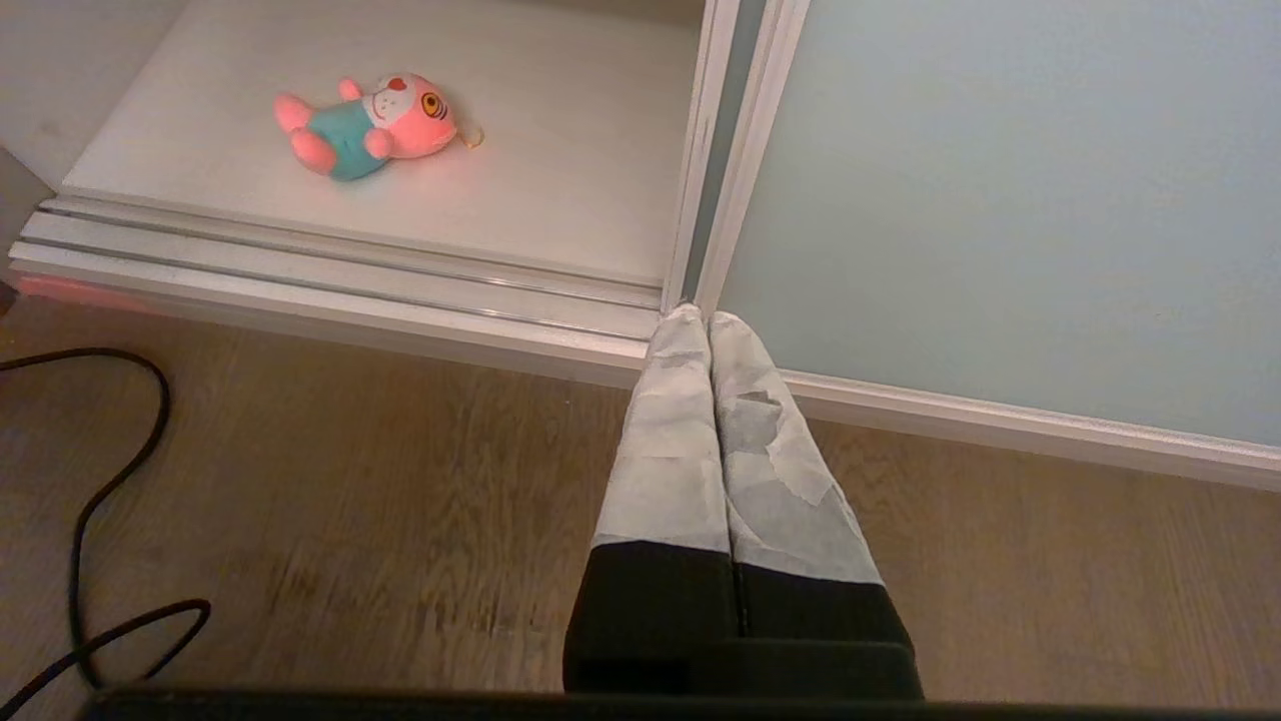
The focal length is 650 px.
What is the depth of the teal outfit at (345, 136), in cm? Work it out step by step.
Physical size ≈ 7.9 cm
Endpoints: (331, 106), (363, 175)
Size in the image = sqrt((363 - 331)^2 + (175 - 106)^2) = 76 px
Distance = focal length * physical size / size in the image = 650 * 7.9 / 76 = 67.6 cm
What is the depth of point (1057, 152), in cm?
39.0
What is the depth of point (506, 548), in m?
0.664
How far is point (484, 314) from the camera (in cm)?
70.0
